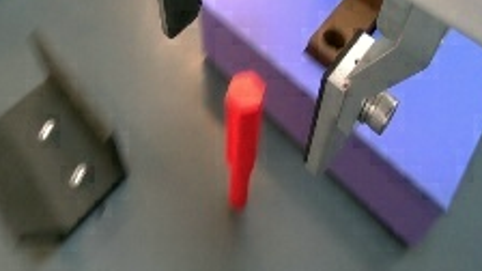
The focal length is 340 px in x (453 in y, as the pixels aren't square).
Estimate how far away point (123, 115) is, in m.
0.312
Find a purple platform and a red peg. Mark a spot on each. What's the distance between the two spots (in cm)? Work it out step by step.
Purple platform: pixel (261, 18), depth ≈ 29.0 cm
Red peg: pixel (246, 89), depth ≈ 19.4 cm
Difference across the image ≈ 6.2 cm
Depth difference = 29.0 − 19.4 = 9.6 cm
Straight-line distance = √(difference across the image² + depth difference²) = √(6.2² + 9.6²) = 11.4 cm
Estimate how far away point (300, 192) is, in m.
0.279
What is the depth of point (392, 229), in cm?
26.5
